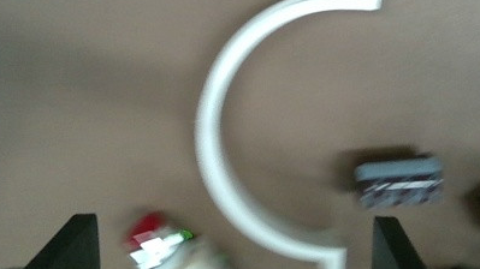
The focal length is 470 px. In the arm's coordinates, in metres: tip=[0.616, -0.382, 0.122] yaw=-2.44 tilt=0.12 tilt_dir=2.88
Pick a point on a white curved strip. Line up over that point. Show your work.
White curved strip: at (209, 132)
Going straight down, the gripper lands at: (234, 132)
Gap right in the picture ≈ -0.013 m
Gap up in the picture ≈ 0.008 m
Picture right, in the arm's axes = (cos(yaw), sin(yaw)) = (cos(-2.44), sin(-2.44)) = (-0.764, -0.645)
Picture up, in the arm's axes = (-sin(yaw), cos(yaw)) = (0.645, -0.764)
Move = gap right · picture right + gap up · picture up = -0.013 · (-0.764, -0.645) + 0.008 · (0.645, -0.764) = (0.015, 0.002) m
Goal = tip + move = (0.616, -0.382) + (0.015, 0.002) = (0.631, -0.380) m
Distance to move = √(0.015² + 0.002²) = 0.015 m
Lined up before the move (within 0.02 m)? 0.015 < 0.02, so yes
